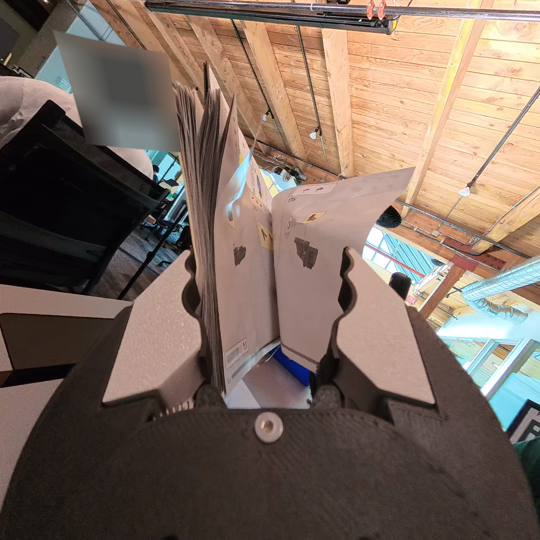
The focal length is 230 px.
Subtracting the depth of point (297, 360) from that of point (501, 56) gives 1.658 m.
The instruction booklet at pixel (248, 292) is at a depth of 0.176 m.
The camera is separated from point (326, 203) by 0.212 m.
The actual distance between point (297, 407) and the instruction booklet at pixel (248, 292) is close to 0.529 m.
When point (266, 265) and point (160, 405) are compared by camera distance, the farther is point (266, 265).
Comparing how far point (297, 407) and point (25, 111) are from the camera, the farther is point (25, 111).
